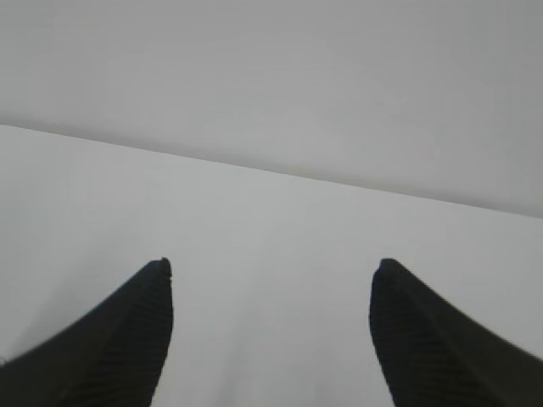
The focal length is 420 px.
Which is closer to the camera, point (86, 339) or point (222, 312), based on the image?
point (86, 339)

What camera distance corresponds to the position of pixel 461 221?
434 mm

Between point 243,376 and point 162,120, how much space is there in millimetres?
304

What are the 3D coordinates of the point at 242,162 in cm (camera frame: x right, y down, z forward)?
(-3.8, -3.2, 50.1)

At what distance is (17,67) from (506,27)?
0.498 metres

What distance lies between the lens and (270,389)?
29.3cm

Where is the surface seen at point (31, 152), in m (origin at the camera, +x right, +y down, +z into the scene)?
(-0.284, -0.043, 0.493)

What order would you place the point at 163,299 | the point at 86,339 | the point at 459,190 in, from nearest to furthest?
1. the point at 86,339
2. the point at 163,299
3. the point at 459,190

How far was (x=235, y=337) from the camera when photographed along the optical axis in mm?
321

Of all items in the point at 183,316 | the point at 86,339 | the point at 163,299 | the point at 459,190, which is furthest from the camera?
the point at 459,190

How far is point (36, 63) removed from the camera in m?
0.468

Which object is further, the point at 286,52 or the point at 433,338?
the point at 286,52

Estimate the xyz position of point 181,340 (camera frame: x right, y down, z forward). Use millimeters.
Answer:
(-70, 116, 319)

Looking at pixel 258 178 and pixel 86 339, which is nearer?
pixel 86 339

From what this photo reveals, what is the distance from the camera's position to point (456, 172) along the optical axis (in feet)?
1.457

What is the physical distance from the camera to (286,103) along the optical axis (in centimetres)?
43.3

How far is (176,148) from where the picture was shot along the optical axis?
510mm

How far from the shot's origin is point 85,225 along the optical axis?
1.334 ft

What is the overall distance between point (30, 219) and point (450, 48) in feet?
1.380

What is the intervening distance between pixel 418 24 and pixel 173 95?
25.7 cm

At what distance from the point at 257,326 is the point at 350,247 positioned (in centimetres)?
12.3

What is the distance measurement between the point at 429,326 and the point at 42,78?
0.518 meters

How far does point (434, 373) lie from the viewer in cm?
8.0
